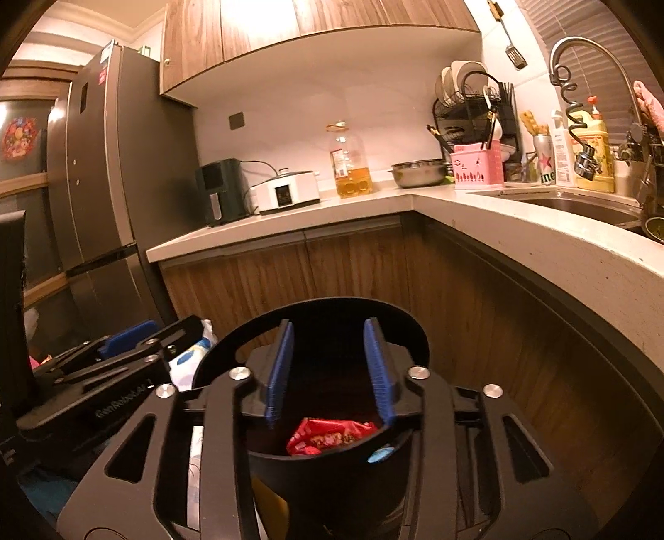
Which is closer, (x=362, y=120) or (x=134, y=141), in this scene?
(x=134, y=141)

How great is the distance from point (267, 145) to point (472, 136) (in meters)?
0.98

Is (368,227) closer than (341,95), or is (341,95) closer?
(368,227)

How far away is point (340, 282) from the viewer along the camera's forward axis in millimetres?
789

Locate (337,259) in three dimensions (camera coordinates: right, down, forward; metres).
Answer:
(0.025, -0.013, 0.768)

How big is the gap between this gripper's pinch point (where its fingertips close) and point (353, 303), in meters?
0.18

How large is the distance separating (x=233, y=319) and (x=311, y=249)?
398 millimetres

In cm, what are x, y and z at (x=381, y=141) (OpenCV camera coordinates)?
(26.1, -60.9, 113.7)

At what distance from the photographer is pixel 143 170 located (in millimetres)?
785

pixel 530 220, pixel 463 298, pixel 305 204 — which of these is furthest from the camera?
pixel 305 204

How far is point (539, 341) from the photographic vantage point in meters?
0.20

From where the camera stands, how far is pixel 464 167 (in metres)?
0.60

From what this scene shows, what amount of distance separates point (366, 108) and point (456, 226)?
1012mm

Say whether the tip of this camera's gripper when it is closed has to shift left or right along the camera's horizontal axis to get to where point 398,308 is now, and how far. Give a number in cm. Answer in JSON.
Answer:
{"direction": "right", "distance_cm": 7.2}

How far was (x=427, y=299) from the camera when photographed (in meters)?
0.75

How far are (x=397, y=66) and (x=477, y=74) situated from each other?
486 mm

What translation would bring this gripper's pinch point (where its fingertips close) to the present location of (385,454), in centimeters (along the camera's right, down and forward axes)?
(3.7, 9.3, 0.4)

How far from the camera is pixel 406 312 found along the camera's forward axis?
244 mm

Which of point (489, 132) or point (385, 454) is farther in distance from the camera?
point (489, 132)

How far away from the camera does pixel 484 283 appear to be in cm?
35.7

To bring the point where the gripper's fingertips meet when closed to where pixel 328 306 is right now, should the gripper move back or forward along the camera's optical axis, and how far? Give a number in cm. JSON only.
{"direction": "forward", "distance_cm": 18.6}

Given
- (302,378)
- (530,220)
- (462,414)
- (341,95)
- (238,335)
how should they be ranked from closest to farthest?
(462,414) < (530,220) < (238,335) < (302,378) < (341,95)

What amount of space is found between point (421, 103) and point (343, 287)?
102.6 cm

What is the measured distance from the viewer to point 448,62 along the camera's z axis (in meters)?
0.94

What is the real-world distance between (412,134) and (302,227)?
82.9cm

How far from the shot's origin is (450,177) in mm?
1007

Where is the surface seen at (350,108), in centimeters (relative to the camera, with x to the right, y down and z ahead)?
(11.0, -77.9, 109.7)
